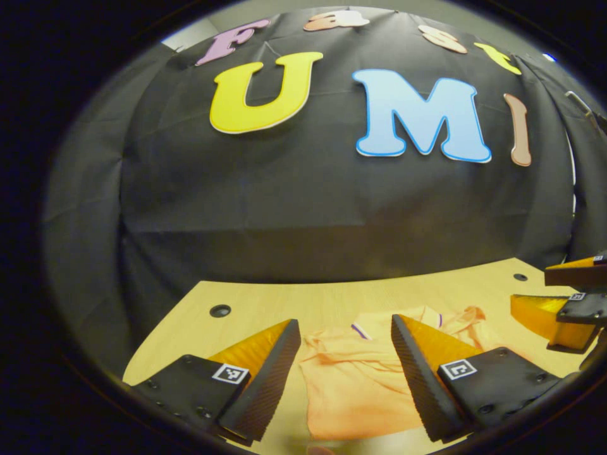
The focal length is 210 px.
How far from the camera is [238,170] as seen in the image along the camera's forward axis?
493 millimetres

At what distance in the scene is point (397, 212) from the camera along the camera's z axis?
0.460 metres

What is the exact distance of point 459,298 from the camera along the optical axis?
0.368 metres

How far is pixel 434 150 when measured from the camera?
0.392 metres

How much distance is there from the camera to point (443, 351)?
0.198 feet

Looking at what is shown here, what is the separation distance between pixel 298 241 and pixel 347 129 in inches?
13.49

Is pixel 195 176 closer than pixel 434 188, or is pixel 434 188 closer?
pixel 434 188

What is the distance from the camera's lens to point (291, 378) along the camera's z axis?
0.789 feet

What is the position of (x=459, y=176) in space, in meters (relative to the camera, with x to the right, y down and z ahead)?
(0.404, -0.161, 0.403)

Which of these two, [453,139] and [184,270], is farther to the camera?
[184,270]

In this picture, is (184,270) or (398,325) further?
(184,270)

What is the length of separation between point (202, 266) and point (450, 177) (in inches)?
31.35

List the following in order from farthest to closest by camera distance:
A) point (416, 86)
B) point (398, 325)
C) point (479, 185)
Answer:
point (479, 185)
point (416, 86)
point (398, 325)

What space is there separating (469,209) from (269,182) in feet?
1.827

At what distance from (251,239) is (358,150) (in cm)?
37.8

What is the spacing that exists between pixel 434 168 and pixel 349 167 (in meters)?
0.221

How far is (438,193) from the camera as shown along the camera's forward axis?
42.7 centimetres

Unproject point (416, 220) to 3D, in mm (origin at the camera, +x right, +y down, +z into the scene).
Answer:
(287, -21, 460)

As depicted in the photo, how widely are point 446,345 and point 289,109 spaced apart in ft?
1.816

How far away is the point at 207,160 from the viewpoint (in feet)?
1.625

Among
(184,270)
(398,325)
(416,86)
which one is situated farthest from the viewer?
(184,270)

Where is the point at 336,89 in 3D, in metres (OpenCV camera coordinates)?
(0.059, -0.400, 0.396)

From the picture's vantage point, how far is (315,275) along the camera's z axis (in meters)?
0.552
